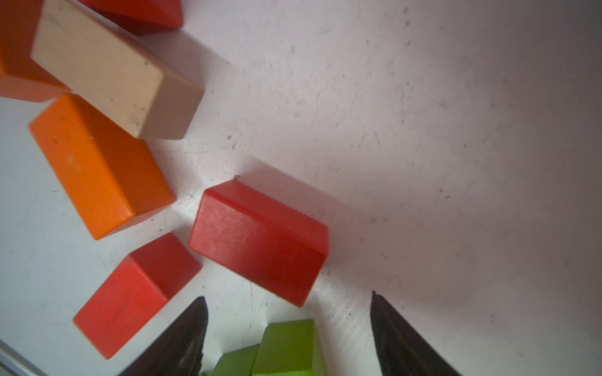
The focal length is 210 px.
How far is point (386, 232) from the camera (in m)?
0.112
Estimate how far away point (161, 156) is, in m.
0.123
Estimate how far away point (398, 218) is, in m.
0.110
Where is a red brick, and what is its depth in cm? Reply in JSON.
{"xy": [256, 241], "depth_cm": 9.2}
